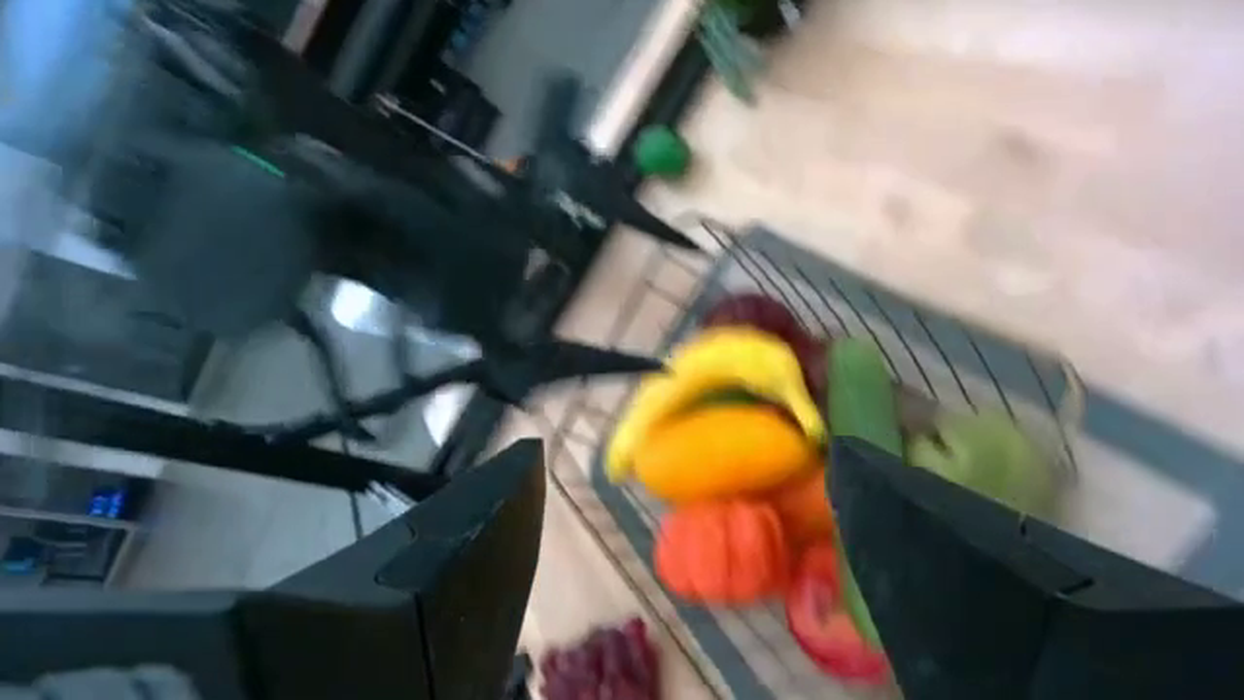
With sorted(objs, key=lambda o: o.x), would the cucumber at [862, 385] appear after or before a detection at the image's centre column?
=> after
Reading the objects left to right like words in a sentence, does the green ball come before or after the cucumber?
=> before
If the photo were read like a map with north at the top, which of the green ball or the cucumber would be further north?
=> the green ball
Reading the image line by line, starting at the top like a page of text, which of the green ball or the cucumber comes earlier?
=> the green ball
